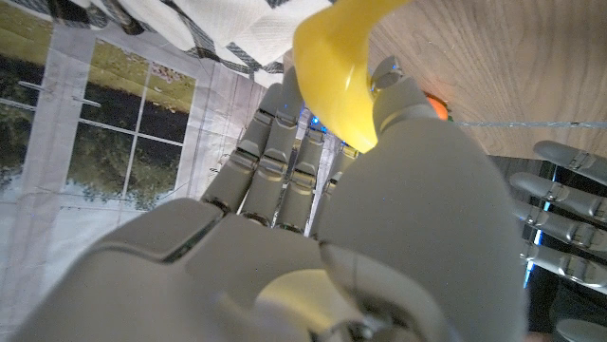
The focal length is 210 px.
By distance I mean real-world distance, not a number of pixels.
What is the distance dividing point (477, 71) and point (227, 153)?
44.4 centimetres

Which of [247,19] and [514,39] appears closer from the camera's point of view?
[514,39]

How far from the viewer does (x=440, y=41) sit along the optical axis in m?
0.214

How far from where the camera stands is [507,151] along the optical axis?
0.465m

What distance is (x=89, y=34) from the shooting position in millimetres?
332

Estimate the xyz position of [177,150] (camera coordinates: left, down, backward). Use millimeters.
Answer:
(256, -51, -417)

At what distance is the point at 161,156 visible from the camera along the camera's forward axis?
0.403m

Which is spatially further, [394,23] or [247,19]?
[247,19]

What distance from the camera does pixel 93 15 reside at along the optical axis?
30.1 cm

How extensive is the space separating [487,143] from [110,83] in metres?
0.726

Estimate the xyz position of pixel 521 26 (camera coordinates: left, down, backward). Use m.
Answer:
(-0.176, -0.116, -0.174)

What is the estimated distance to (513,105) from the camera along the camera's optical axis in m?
0.287

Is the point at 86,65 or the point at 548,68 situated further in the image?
the point at 86,65

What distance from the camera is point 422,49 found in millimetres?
232

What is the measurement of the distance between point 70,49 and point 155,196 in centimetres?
23.8

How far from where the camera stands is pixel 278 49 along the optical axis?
26.2 cm

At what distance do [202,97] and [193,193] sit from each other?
18.3cm
